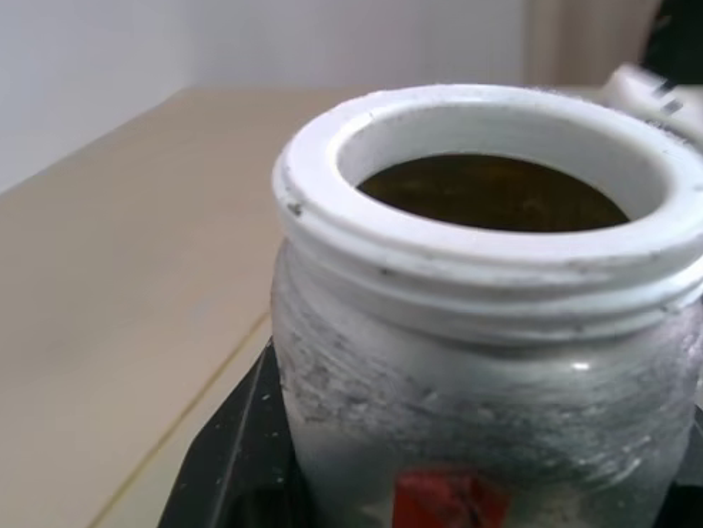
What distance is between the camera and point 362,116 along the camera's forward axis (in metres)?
0.06

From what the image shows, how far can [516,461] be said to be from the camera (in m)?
0.05

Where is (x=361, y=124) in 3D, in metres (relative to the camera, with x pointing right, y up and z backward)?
(0.001, 0.015, -0.062)

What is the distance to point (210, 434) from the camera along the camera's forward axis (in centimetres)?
6.7

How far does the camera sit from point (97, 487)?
277 millimetres

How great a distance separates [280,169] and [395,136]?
1.5cm

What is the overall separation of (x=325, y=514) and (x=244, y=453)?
11mm

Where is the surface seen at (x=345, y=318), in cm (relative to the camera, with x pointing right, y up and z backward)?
(0.0, -0.5, -5.4)

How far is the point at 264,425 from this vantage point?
0.219 feet

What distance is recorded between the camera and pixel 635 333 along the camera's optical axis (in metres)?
0.05

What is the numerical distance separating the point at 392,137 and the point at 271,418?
0.04m

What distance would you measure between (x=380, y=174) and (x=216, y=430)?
0.04 m

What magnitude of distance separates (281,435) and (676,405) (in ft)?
0.14

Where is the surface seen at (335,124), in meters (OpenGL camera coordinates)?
(-0.002, 0.015, -0.062)

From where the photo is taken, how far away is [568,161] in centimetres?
6.4

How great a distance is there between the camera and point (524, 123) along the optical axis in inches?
2.52

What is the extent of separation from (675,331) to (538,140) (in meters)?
0.03

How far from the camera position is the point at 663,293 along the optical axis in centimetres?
5.0
